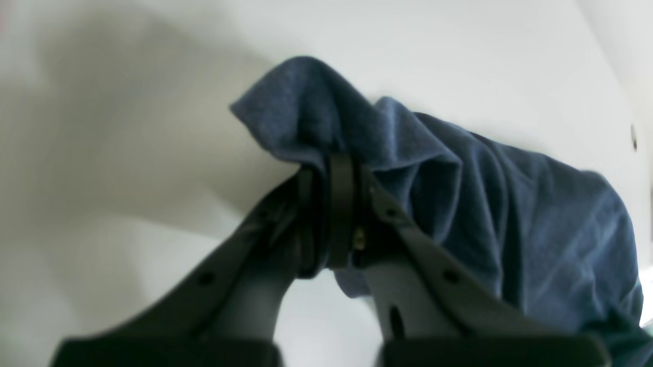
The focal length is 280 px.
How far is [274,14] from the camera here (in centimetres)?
14.7

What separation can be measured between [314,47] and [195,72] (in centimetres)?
6.6

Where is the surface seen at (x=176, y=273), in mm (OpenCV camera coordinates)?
(-63, 35, 112)

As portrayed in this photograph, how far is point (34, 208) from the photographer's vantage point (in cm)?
9.3

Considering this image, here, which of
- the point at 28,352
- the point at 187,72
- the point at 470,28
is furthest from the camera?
the point at 470,28

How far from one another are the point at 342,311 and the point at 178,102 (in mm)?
129

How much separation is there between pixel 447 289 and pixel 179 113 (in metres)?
0.122

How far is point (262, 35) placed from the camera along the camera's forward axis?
0.143 m

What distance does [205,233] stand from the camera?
4.68 inches

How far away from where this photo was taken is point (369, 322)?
0.156m

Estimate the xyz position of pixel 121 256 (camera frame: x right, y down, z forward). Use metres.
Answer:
(-0.079, 0.026, 0.103)

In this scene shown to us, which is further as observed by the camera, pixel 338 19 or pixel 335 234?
pixel 338 19

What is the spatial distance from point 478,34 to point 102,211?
0.293 metres

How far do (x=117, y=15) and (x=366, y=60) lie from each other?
127 mm

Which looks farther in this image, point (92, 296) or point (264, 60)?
point (264, 60)

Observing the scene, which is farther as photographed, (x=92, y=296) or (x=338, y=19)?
(x=338, y=19)

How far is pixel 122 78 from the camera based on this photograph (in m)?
0.111

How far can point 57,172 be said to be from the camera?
97 millimetres

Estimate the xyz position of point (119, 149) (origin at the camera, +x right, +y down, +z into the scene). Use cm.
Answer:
(-8.3, -1.5, 10.8)

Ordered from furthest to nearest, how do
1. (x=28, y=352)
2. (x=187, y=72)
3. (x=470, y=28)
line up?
(x=470, y=28)
(x=187, y=72)
(x=28, y=352)

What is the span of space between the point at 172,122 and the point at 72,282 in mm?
69

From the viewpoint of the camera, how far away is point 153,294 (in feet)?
0.351

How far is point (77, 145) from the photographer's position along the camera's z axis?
101 mm
